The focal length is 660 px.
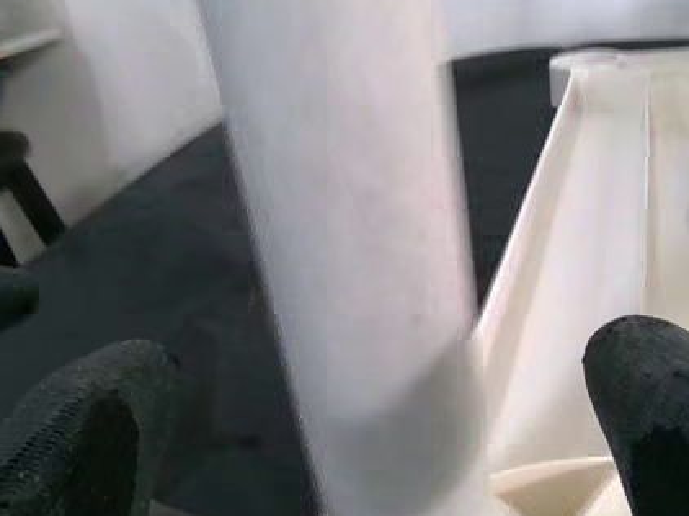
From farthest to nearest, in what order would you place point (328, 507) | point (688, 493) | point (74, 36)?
point (74, 36)
point (328, 507)
point (688, 493)

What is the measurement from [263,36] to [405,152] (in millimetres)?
25

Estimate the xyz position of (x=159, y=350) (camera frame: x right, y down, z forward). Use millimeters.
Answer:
(-27, 13, 95)

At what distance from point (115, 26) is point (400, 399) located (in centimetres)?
87.8

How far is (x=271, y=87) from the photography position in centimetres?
9.0

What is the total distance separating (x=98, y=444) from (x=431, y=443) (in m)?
0.054

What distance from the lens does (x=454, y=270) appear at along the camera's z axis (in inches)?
4.05

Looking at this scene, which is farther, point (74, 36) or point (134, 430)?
point (74, 36)

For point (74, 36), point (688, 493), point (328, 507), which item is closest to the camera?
point (688, 493)

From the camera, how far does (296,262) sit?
9.9 centimetres

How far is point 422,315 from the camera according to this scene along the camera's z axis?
100mm

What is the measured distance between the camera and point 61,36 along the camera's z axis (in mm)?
885

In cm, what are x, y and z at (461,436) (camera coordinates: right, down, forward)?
(1.9, 3.0, 11.0)

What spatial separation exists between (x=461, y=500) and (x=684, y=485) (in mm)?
48

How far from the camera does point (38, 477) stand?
0.064 m

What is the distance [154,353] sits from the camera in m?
0.094

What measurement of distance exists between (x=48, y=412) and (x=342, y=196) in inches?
1.84

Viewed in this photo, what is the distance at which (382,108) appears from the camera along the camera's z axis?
0.299 ft

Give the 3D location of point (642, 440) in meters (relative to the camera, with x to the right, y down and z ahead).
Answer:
(0.037, 0.023, 0.083)

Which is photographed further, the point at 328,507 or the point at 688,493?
the point at 328,507

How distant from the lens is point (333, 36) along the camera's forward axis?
86 millimetres

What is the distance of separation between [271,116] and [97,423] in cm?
4.6
